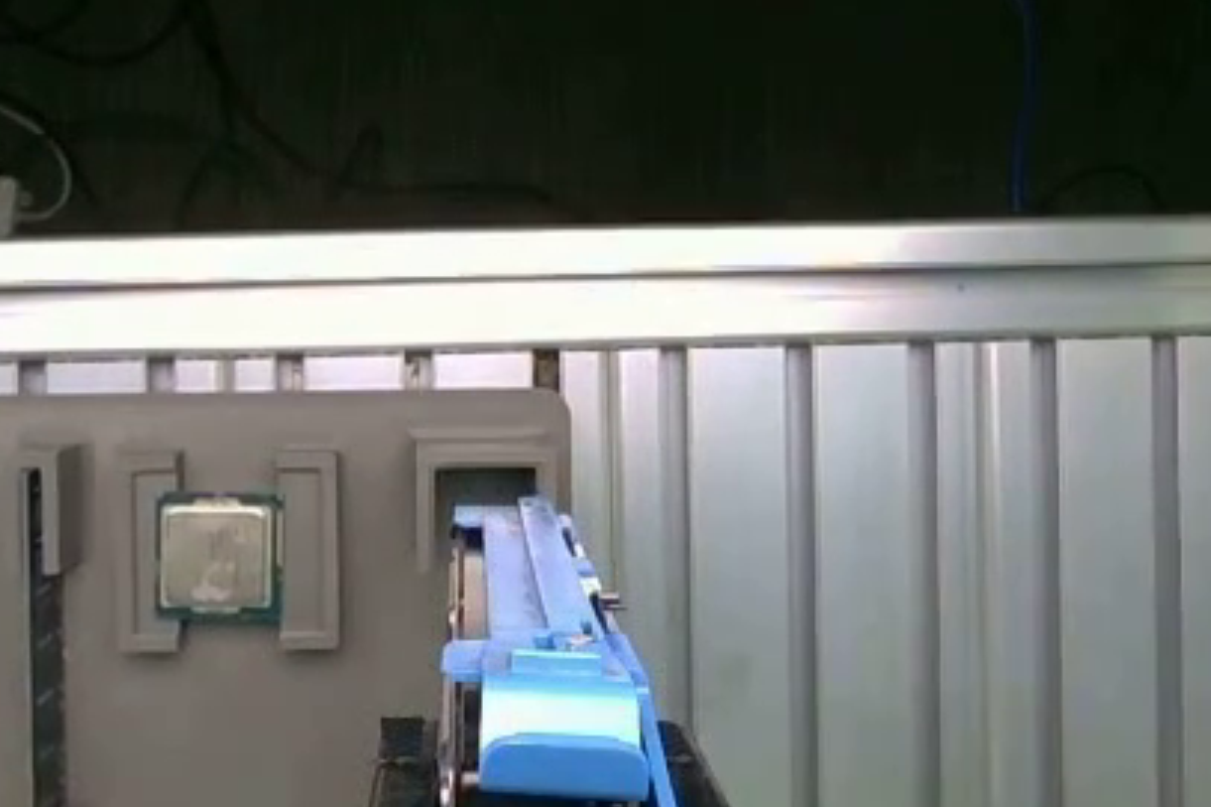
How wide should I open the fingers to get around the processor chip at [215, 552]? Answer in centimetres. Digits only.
3.7
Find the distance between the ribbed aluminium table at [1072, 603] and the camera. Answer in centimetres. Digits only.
37.7
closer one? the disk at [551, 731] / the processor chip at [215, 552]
disk
